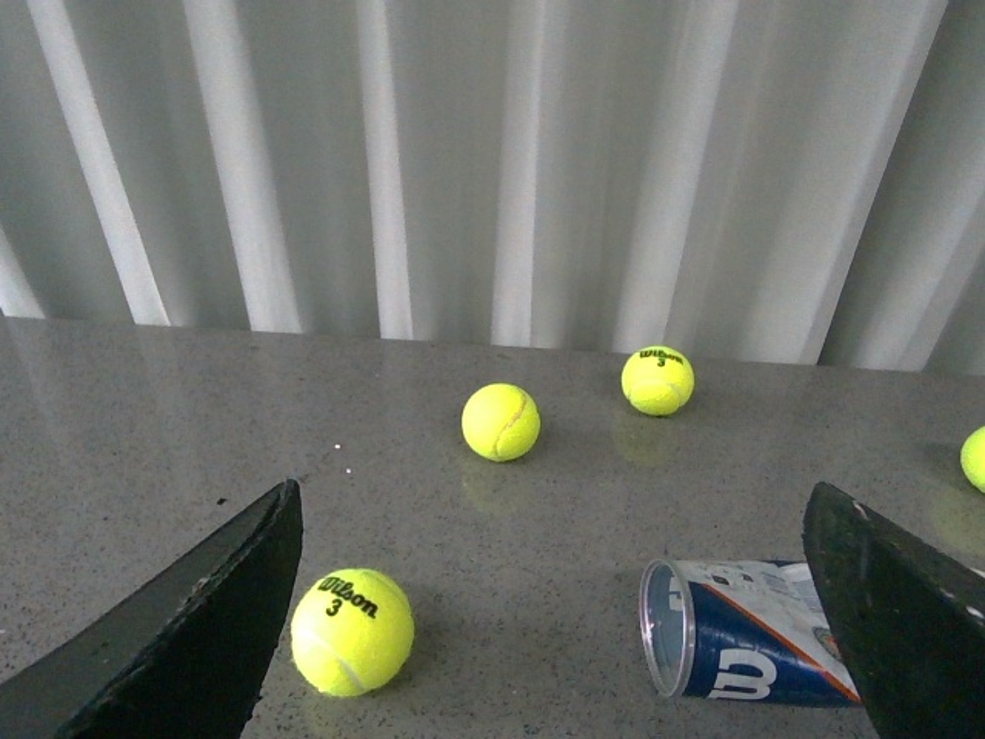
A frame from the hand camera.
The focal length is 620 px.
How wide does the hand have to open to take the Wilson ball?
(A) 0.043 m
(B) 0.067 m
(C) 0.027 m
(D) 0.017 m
(B)
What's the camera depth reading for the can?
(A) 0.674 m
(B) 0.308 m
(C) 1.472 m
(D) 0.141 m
(B)
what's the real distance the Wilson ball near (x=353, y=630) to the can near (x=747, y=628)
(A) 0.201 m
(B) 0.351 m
(A)
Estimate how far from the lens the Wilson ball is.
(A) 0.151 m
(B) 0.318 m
(B)
